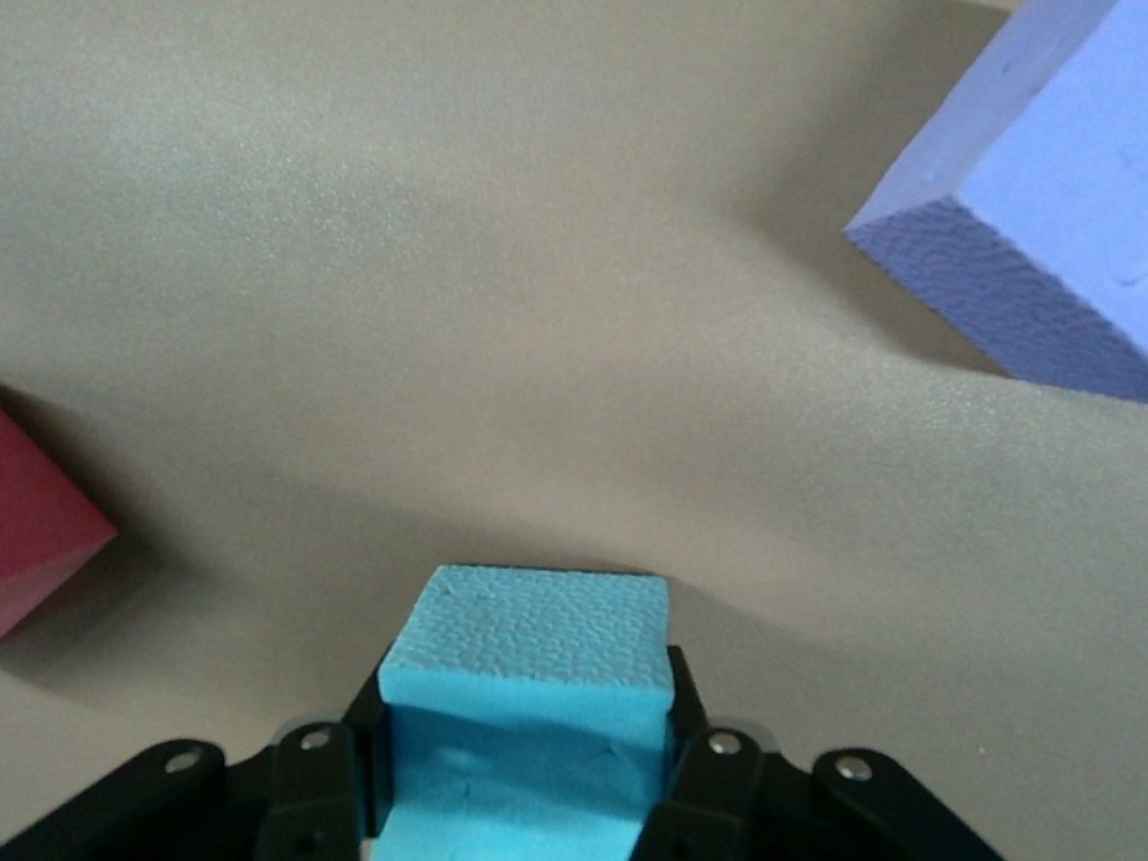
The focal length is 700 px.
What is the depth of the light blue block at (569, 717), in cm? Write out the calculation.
True size ≈ 4.9 cm
Endpoints: (394, 712), (666, 720)
Size in the image = √((666 - 394)² + (720 - 712)²) = 272 px
Distance from the camera = focal length × true size / size in the image = 700 × 4.9 / 272 = 12.6 cm
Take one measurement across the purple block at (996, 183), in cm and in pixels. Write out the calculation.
True size ≈ 7.0 cm
Endpoints: (996, 36), (996, 361)
Size in the image = 361 - 36 = 325 px
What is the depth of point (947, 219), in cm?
11.7
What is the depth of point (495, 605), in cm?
15.1
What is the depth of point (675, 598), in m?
0.184
